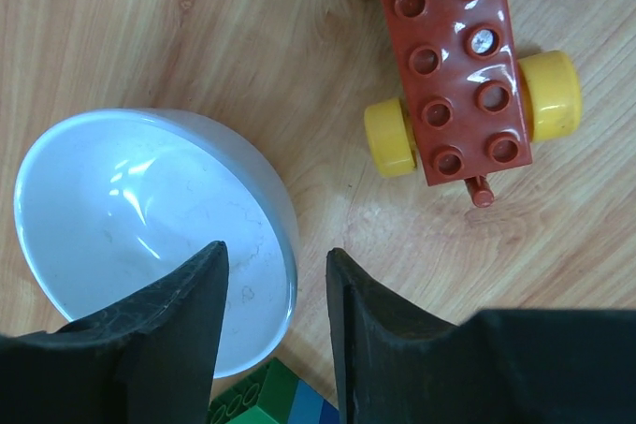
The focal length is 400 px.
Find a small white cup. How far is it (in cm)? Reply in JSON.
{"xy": [145, 183], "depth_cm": 17.7}
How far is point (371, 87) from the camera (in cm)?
15.0
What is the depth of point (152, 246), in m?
0.188
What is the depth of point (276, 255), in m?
0.168
